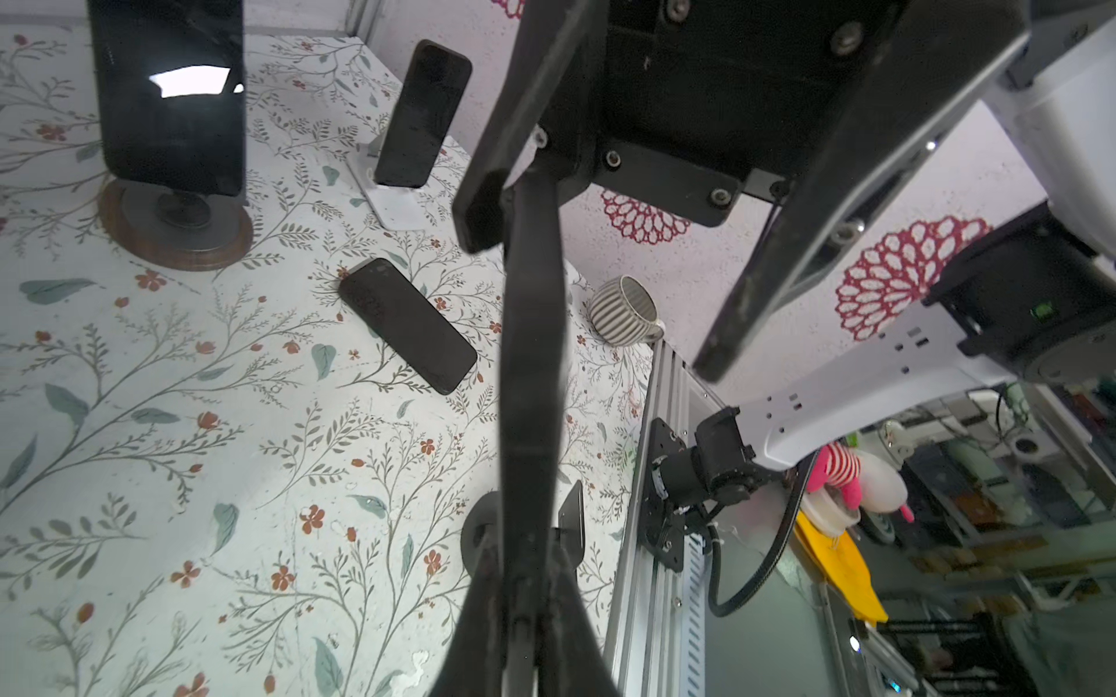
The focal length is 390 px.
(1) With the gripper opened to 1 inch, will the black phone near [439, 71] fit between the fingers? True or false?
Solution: false
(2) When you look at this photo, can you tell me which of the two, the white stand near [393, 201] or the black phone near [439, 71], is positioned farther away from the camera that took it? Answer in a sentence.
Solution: The white stand is the farther one.
